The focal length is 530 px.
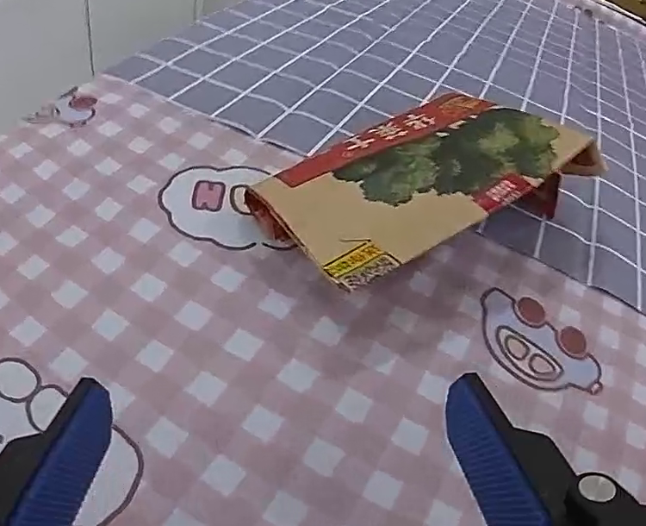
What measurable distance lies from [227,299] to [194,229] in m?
0.043

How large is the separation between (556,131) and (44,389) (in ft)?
0.834

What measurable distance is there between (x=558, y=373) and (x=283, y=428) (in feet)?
0.398

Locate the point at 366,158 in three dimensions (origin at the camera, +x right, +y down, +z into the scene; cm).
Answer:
(2.0, -4.7, 23.8)

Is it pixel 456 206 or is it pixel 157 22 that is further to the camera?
pixel 157 22

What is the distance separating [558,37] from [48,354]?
0.592 meters

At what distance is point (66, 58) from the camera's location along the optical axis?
1050 millimetres

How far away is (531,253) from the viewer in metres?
0.263

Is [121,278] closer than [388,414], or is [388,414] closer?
[388,414]

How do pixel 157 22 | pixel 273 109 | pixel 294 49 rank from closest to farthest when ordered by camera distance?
pixel 273 109
pixel 294 49
pixel 157 22

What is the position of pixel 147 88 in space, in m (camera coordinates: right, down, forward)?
(-0.111, -0.111, 0.314)

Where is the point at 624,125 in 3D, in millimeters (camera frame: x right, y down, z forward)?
(266, -116, 401)

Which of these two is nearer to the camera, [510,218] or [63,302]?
[63,302]

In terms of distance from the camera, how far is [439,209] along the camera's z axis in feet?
0.691

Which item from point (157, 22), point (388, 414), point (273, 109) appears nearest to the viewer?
point (388, 414)

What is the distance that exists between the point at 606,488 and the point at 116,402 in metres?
0.156

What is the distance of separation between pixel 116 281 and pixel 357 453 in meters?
0.118

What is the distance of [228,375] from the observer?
0.622 feet

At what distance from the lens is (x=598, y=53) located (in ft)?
1.725

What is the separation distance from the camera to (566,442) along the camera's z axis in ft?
0.621

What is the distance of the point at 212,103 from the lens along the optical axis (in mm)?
311

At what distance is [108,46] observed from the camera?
1.159 meters

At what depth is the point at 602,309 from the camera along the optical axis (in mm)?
244
